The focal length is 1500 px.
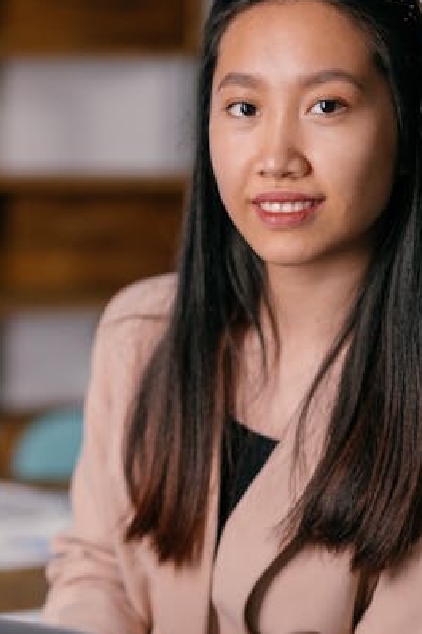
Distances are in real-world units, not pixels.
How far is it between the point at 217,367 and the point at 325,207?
0.27 m

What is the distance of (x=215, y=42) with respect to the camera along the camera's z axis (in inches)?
60.5

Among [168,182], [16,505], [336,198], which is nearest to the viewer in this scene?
[336,198]

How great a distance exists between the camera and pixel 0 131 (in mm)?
4915

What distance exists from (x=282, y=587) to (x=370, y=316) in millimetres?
277

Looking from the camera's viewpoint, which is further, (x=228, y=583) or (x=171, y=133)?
(x=171, y=133)

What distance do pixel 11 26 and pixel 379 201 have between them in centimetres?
340

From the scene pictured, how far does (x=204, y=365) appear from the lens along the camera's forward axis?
1605 millimetres

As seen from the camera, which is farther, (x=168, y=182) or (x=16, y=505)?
(x=168, y=182)

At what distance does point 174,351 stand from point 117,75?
341 centimetres

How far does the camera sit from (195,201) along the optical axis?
1611mm

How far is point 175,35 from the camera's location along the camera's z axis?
15.6ft

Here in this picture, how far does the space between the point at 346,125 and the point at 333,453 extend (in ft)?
1.03

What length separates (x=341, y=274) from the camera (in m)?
1.51

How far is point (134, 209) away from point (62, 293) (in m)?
0.36

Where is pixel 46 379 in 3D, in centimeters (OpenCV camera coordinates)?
(-55, 21, 504)

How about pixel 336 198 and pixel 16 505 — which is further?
pixel 16 505

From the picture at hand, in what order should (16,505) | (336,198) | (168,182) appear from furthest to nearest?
(168,182) > (16,505) > (336,198)

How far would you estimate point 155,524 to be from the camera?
154 centimetres

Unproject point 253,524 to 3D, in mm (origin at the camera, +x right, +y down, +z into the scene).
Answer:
(42, 205, 1478)

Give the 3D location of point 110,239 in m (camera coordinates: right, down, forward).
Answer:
(-0.32, -0.25, 4.82)

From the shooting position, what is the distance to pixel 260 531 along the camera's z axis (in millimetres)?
1472

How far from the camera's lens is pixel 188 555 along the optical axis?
4.99 feet
